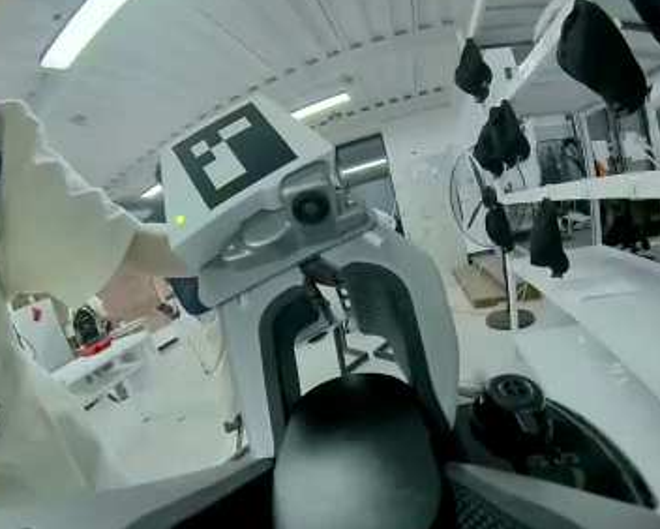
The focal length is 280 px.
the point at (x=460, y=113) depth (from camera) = 162 inches
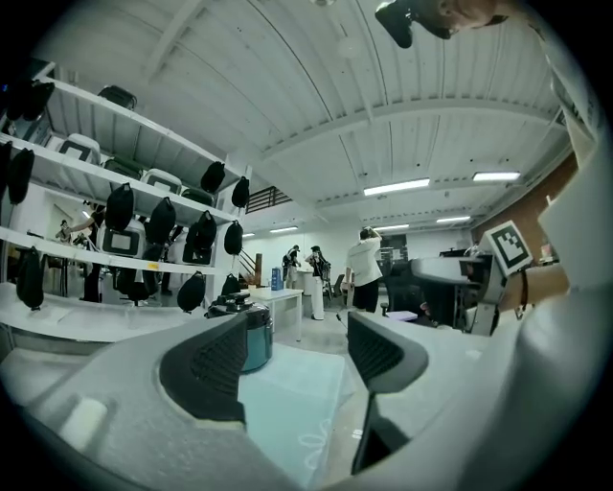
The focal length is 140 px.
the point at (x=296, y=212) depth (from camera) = 187 inches
